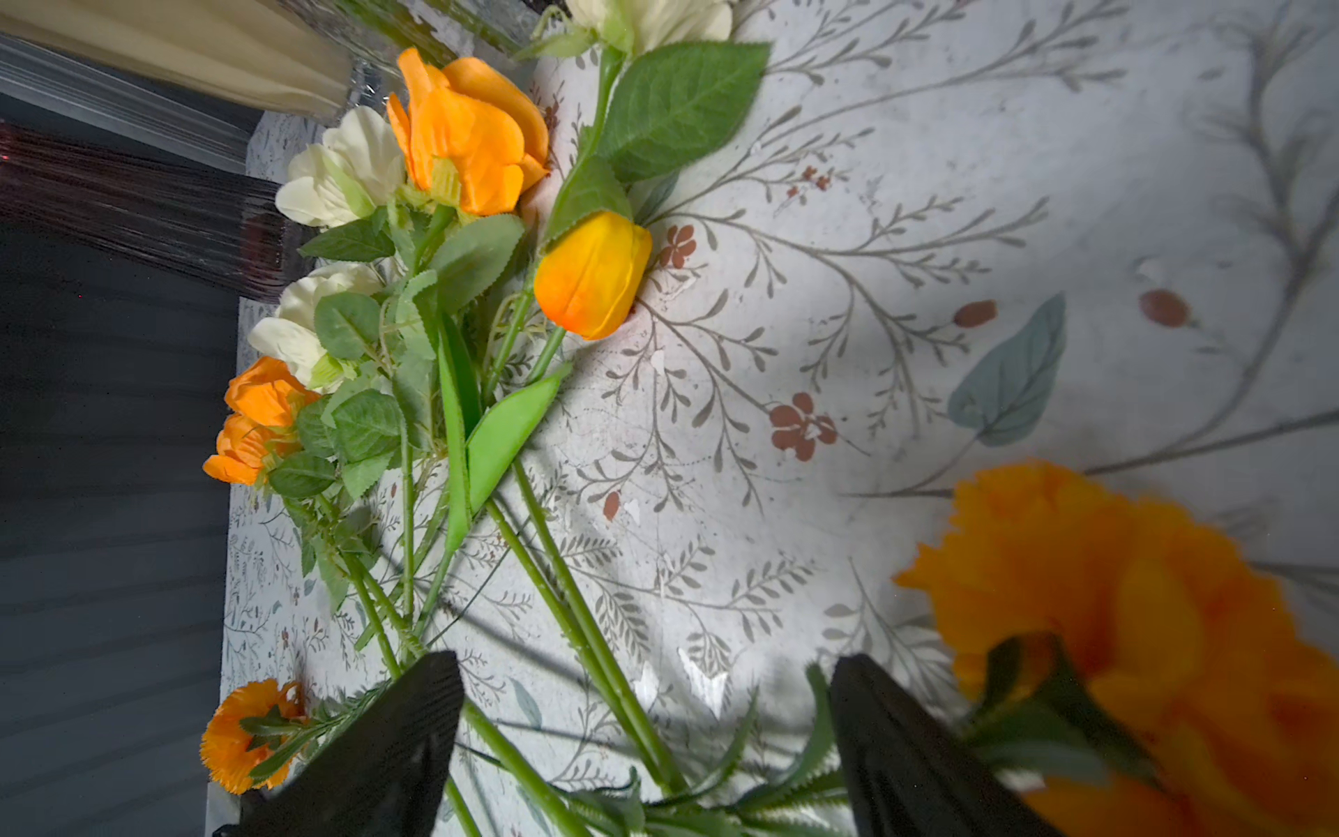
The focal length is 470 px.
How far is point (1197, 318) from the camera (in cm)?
9.1
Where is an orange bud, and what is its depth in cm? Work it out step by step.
Position in the image: (588, 277)
Edges: (550, 252), (636, 292)
Span in pixels = √((636 - 550)² + (292 - 252)²) = 95 px
Real span ≈ 3.1 cm
Depth = focal length · real span / span in pixels = 470 · 3.1 / 95 = 15.3 cm
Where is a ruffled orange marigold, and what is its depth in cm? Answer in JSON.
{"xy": [225, 742], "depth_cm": 33.5}
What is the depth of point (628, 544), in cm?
17.9
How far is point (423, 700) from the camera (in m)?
0.09
